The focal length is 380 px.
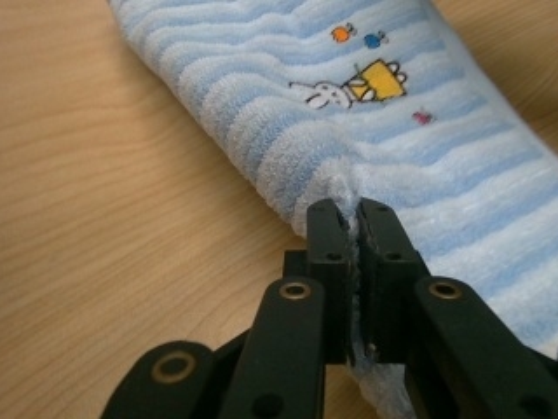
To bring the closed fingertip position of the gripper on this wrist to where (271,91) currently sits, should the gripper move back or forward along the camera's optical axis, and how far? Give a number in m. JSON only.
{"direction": "forward", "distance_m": 0.039}

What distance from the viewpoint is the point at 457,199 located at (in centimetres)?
15.6

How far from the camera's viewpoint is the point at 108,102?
0.598 feet

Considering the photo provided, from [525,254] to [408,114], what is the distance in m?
0.081

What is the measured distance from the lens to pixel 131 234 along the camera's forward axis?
0.143 metres

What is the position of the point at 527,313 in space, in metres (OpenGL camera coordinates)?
(0.083, -0.035, -0.120)

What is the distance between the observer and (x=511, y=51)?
0.233m

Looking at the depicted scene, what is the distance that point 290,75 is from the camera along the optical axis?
0.601 ft

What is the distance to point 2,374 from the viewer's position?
0.377ft

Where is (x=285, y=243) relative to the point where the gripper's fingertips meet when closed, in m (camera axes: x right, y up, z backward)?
(-0.016, -0.005, -0.031)

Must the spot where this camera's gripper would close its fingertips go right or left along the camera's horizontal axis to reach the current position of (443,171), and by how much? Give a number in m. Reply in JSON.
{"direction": "right", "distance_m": 0.055}

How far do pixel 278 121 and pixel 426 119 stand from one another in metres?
0.088

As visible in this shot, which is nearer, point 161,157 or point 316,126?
point 316,126

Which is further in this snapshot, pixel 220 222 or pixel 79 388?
pixel 220 222

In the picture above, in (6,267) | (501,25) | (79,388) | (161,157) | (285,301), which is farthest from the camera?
(501,25)

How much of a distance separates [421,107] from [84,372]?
0.569 ft

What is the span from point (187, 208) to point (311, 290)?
0.092m

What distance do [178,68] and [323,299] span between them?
5.32 inches

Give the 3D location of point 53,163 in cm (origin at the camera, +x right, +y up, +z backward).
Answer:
(-9.1, 1.9, -16.0)

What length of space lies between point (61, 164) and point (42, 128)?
2.4 cm

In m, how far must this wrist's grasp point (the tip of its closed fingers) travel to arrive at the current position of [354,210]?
0.009

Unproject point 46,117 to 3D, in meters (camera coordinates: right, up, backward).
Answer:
(-0.102, 0.040, -0.174)

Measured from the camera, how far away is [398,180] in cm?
15.6

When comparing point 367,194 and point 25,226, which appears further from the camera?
point 25,226

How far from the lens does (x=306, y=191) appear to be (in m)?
0.120

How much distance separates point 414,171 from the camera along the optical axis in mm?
161

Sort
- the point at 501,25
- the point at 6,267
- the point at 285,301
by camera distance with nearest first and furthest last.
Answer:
the point at 285,301
the point at 6,267
the point at 501,25
